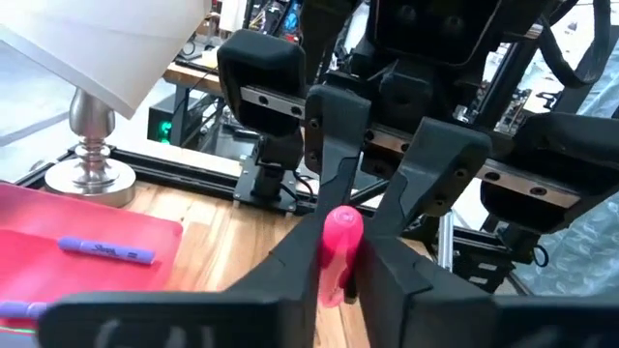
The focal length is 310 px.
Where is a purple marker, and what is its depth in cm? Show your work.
Position in the image: (104, 252)
Endpoints: (57, 241), (152, 258)
Size in pixels = sqrt((152 - 57)^2 + (258 - 241)^2) = 97 px
Real size: about 12.0 cm
Distance from the camera = focal length * real size / size in pixels = 310 * 12.0 / 97 = 38.4 cm
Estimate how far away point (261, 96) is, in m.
0.169
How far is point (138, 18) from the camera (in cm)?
36.5
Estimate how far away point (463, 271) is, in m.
0.719
